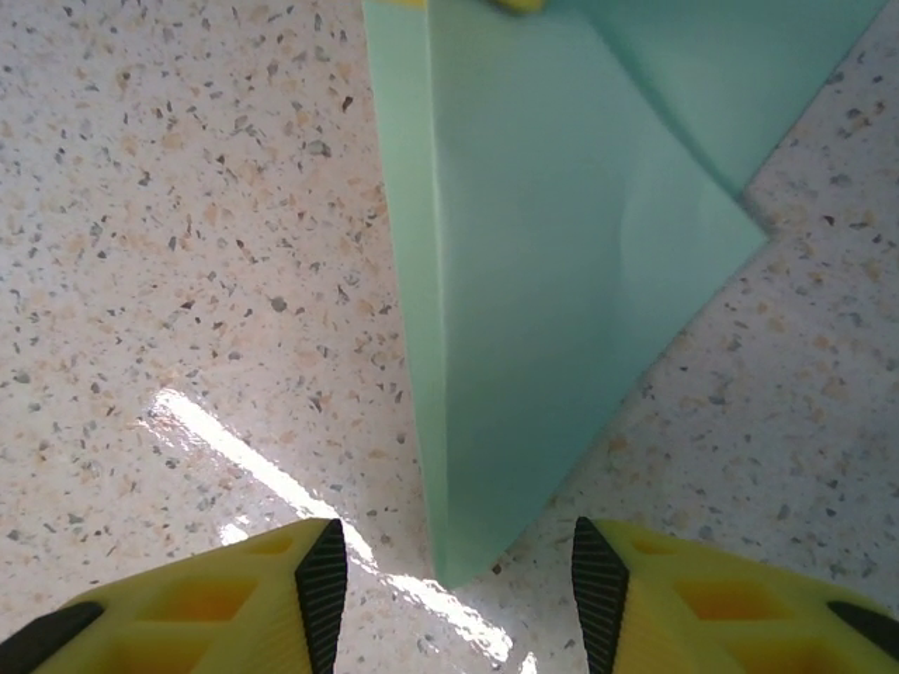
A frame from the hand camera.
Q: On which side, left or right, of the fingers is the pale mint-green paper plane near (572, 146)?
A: Right
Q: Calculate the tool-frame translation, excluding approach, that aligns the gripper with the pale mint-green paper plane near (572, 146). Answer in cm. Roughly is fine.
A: Right: 2 cm, then up: 6 cm
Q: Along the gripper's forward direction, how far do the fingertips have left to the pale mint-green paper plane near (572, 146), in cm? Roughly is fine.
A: 5 cm
